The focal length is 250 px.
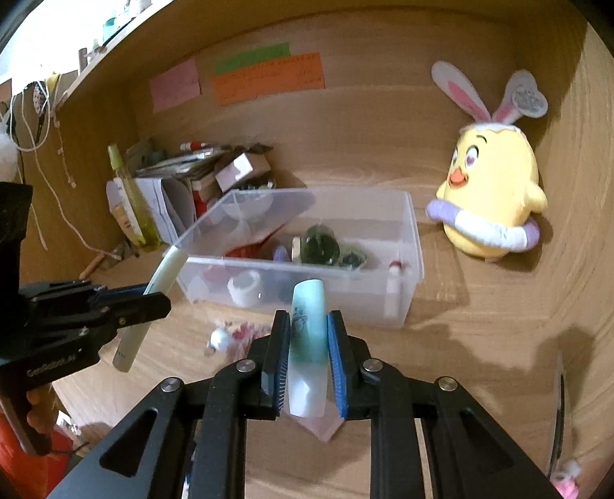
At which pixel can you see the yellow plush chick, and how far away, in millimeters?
(488, 192), 212 millimeters

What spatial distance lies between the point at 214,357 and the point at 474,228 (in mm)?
301

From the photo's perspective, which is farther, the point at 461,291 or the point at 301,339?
the point at 461,291

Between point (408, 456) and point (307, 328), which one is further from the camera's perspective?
point (307, 328)

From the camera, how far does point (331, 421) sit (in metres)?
0.158

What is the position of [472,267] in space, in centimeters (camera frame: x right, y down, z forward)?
(21.6, 2.1, 27.0)

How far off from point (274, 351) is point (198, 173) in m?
0.369

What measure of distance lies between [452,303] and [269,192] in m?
0.278

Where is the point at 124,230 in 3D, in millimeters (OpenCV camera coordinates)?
(-372, -42, 402)

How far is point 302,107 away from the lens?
36.1 centimetres

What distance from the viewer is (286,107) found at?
0.368 m

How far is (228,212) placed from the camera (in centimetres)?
35.1

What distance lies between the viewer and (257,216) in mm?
376

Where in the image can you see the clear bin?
(405,272)

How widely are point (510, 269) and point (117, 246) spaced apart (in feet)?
2.467

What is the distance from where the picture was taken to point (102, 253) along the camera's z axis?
41.1cm

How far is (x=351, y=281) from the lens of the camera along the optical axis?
0.194 meters

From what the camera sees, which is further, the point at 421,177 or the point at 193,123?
the point at 193,123

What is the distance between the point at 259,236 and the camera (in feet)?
1.281
